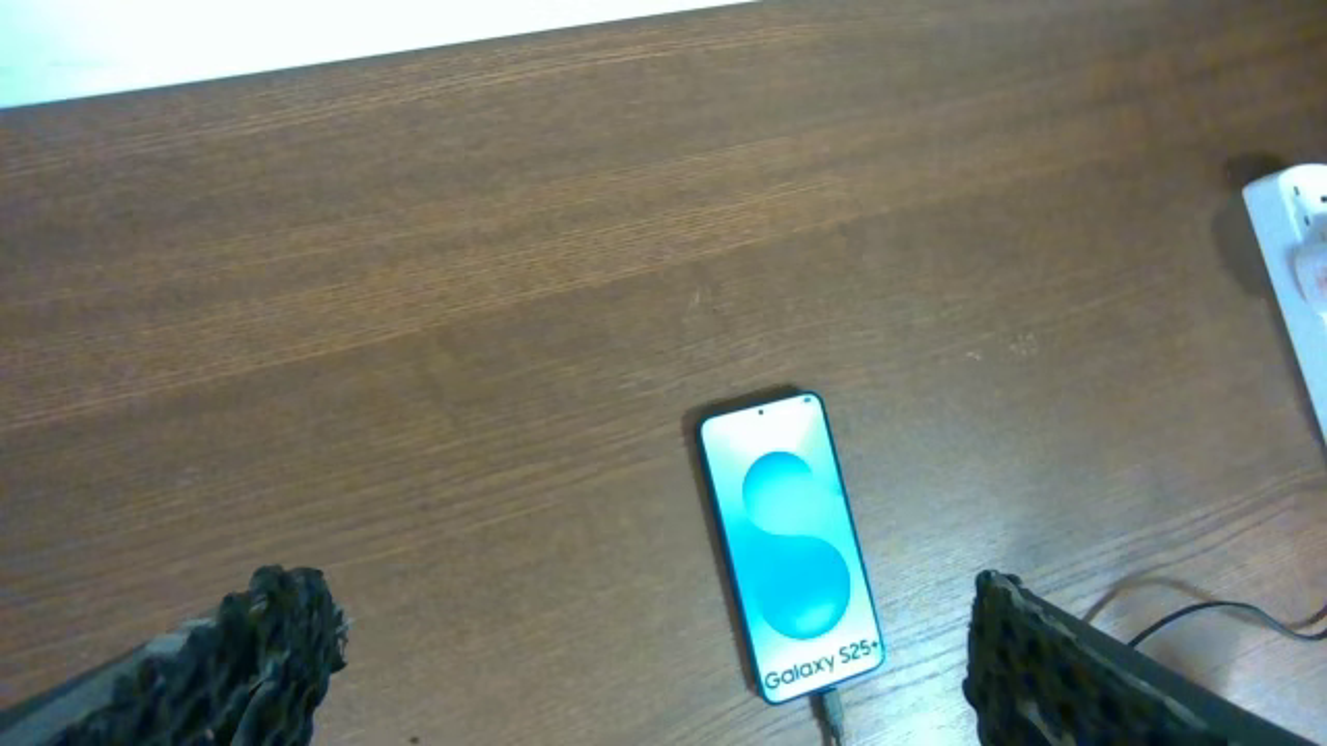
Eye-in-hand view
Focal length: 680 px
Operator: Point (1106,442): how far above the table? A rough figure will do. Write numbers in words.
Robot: zero centimetres
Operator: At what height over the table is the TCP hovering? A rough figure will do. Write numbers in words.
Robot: twenty-six centimetres
